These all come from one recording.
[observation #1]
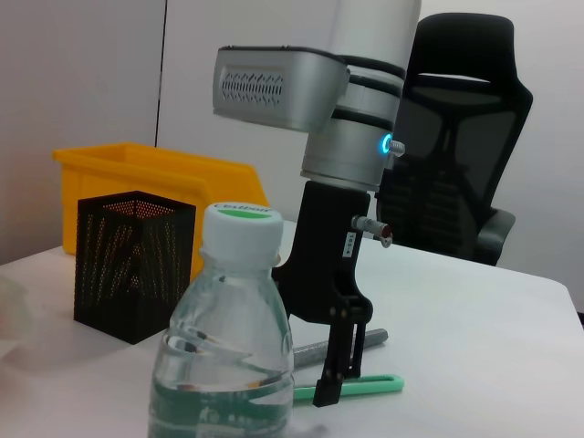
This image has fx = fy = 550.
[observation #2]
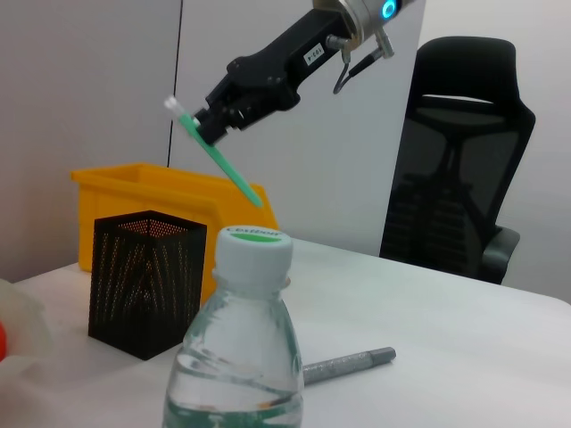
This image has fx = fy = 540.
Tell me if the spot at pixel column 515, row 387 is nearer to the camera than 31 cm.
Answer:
nope
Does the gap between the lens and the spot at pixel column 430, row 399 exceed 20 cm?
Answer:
yep
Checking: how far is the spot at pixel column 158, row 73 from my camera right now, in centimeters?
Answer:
91.9 cm
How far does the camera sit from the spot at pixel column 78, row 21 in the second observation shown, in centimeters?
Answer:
70.8 cm
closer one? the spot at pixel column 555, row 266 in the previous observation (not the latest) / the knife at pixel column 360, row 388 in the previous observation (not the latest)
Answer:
the knife at pixel column 360, row 388 in the previous observation (not the latest)
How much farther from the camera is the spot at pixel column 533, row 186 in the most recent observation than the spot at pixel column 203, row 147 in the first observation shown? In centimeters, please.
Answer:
124.1 cm
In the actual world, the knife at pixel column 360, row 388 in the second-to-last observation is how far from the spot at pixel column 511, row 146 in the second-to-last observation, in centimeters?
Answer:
142.3 cm
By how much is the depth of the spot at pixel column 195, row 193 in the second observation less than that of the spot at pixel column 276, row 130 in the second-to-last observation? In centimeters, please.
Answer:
22.3 cm
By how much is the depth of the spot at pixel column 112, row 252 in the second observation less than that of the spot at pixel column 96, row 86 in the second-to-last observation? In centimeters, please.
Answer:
33.0 cm
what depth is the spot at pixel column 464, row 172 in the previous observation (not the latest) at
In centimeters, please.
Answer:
173.0 cm
